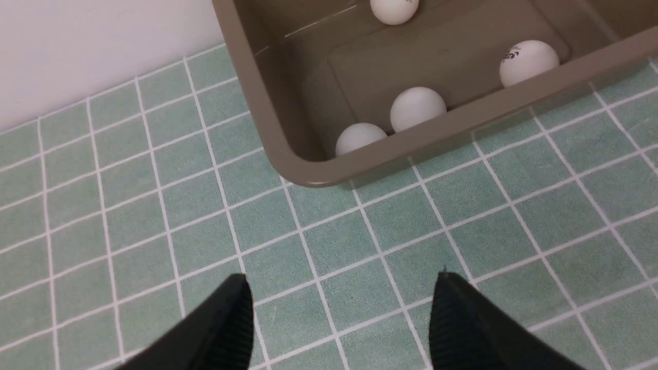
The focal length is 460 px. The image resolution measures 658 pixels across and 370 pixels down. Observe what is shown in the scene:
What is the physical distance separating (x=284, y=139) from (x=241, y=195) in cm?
10.8

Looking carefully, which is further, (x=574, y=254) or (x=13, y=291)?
(x=13, y=291)

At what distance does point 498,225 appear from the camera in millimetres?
312

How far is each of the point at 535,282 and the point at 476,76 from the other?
0.530ft

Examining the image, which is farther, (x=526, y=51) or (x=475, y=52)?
(x=475, y=52)

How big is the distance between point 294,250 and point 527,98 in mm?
178

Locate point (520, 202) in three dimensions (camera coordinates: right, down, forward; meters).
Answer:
(0.129, 0.008, 0.316)

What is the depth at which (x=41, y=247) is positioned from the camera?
1.199 ft

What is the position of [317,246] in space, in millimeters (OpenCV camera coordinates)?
(-9, 39, 327)

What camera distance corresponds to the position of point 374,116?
0.360 metres

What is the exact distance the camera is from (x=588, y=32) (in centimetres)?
35.9

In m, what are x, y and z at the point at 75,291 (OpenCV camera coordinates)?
(-0.189, 0.074, 0.345)

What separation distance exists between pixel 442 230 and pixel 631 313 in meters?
0.120

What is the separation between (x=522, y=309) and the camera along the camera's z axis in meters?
0.288

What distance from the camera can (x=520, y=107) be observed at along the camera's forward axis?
24.5 cm

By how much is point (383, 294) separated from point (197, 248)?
0.459 ft

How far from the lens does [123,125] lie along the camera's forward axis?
1.324ft

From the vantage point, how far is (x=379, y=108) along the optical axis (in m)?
0.362

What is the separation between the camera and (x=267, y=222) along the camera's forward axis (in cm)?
34.1

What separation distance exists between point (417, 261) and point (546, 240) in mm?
84

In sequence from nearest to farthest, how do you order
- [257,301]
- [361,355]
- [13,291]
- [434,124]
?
[434,124] → [361,355] → [257,301] → [13,291]

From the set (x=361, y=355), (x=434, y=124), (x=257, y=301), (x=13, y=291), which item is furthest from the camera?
(x=13, y=291)

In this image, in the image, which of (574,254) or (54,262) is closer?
(574,254)
